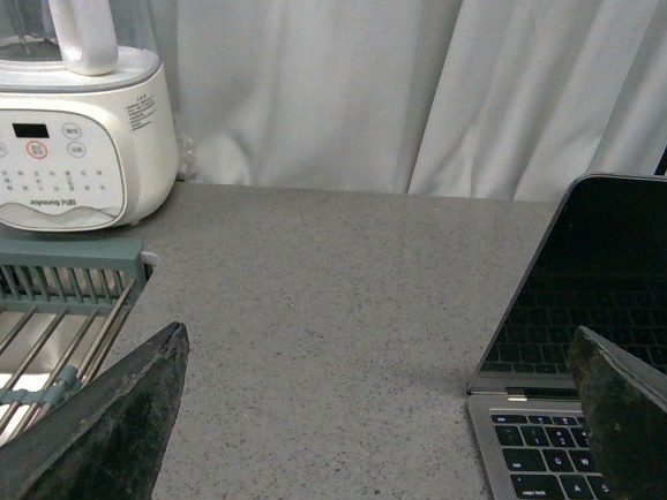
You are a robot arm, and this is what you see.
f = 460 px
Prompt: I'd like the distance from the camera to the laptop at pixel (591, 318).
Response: Around 11.3 inches

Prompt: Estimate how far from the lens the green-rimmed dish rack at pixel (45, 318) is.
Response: Around 20.8 inches

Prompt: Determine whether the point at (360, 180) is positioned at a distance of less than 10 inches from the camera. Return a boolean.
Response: False

